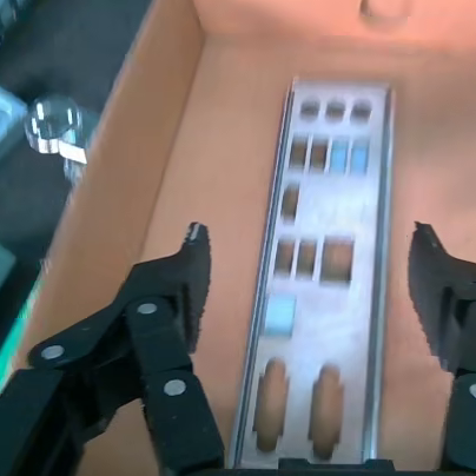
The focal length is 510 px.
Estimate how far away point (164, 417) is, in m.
0.09
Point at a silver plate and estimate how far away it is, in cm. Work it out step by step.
Position in the image: (317, 329)
Edges: (260, 272), (384, 281)
Span in the image = √((384 − 260)² + (281 − 272)²) = 124 px
Physical span ≈ 5.9 cm
Distance = focal length × physical span ÷ span in the image = 510 × 5.9 ÷ 124 = 24.3 cm
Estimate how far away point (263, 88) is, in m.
0.29
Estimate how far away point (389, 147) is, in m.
0.27
